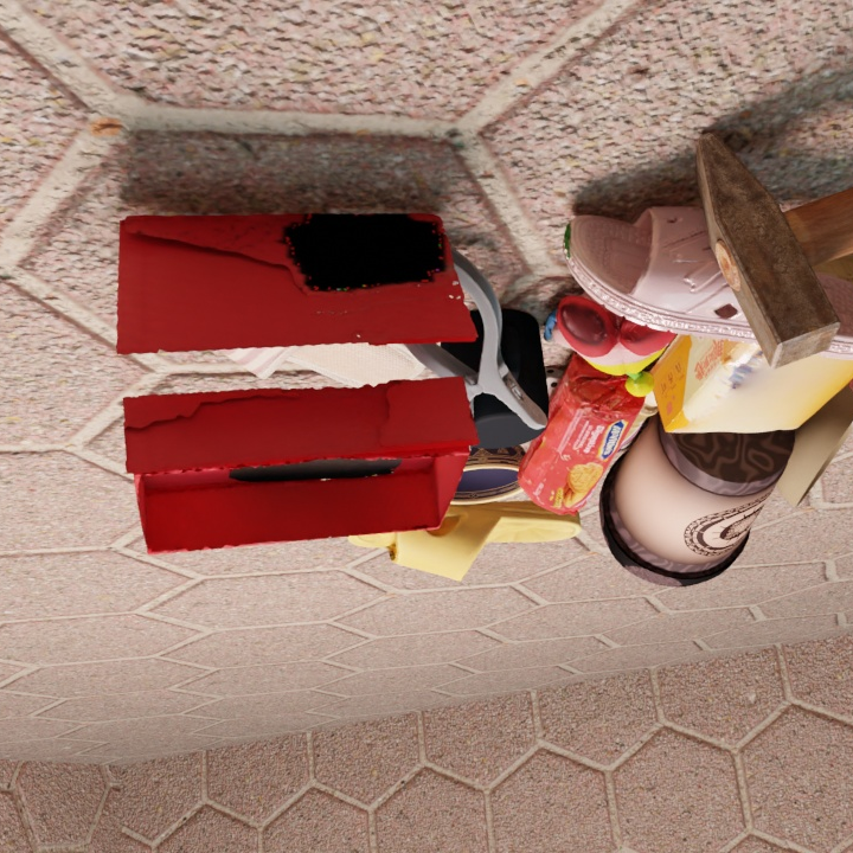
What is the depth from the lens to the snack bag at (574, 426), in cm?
101.4
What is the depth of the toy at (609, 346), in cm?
88.7
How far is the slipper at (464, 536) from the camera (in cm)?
119.1
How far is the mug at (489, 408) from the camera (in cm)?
89.3
